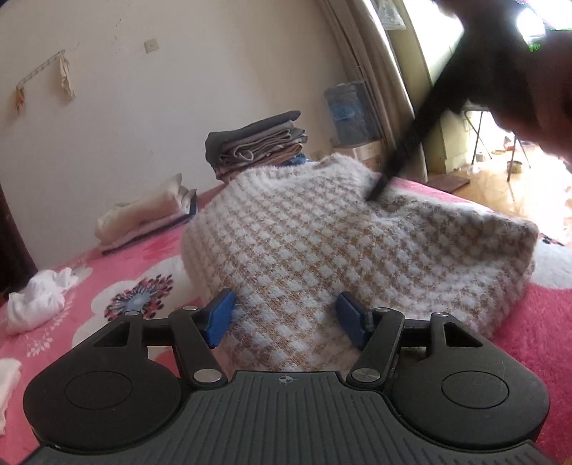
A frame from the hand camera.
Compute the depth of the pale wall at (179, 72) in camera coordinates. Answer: 126cm
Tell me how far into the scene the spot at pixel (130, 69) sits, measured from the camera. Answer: 115cm
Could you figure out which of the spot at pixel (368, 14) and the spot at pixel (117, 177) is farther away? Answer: the spot at pixel (117, 177)
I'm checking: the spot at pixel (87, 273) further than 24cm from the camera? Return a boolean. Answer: true
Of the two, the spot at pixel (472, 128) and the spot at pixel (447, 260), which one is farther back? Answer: the spot at pixel (472, 128)
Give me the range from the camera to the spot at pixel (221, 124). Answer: 145cm
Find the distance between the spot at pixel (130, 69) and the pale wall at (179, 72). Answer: 31cm
